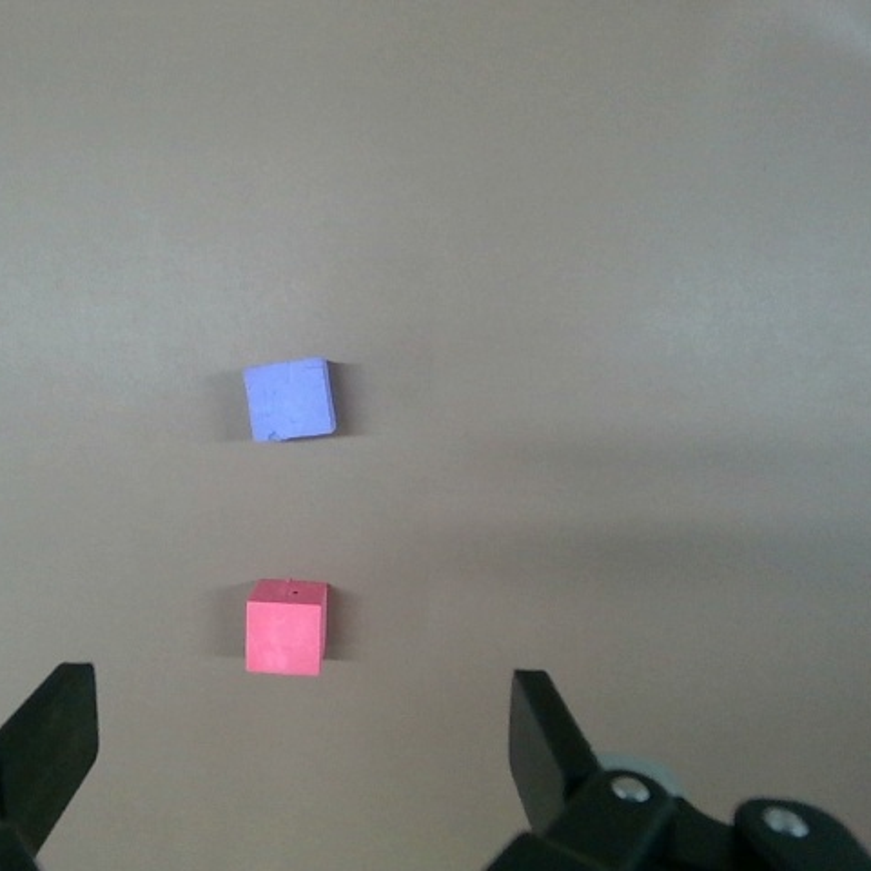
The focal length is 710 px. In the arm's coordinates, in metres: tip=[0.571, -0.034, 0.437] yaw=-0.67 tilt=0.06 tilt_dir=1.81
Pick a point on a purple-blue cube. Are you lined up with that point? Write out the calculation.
Purple-blue cube: at (289, 401)
Spot straight below the gripper: (360, 487)
Offset right in the picture ~ -0.051 m
Offset up in the picture ~ 0.074 m
Picture right, in the arm's axes = (cos(yaw), sin(yaw)) = (cos(-0.67), sin(-0.67)) = (0.784, -0.621)
Picture up, in the arm's axes = (-sin(yaw), cos(yaw)) = (0.621, 0.784)
Move = offset right * picture right + offset up * picture up = -0.051 * (0.784, -0.621) + 0.074 * (0.621, 0.784) = (0.006, 0.090) m
New position = tip + move = (0.571, -0.034) + (0.006, 0.090) = (0.577, 0.056) m
Length of the move = sqrt(0.006**2 + 0.090**2) = 0.090 m
Lined up (within 0.02 m)? 0.090 >= 0.02, so no
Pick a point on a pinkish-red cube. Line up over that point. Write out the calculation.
Pinkish-red cube: at (285, 628)
Spot straight below the gripper: (360, 487)
Offset right in the picture ~ -0.059 m
Offset up in the picture ~ -0.106 m
Picture right, in the arm's axes = (cos(yaw), sin(yaw)) = (cos(-0.67), sin(-0.67)) = (0.784, -0.621)
Picture up, in the arm's axes = (-sin(yaw), cos(yaw)) = (0.621, 0.784)
Move = offset right * picture right + offset up * picture up = -0.059 * (0.784, -0.621) + (-0.106) * (0.621, 0.784) = (-0.112, -0.046) m
New position = tip + move = (0.571, -0.034) + (-0.112, -0.046) = (0.459, -0.080) m
Length of the move = sqrt((-0.112)**2 + (-0.046)**2) = 0.121 m
Already lined up (within 0.02 m)? 0.121 >= 0.02, so no
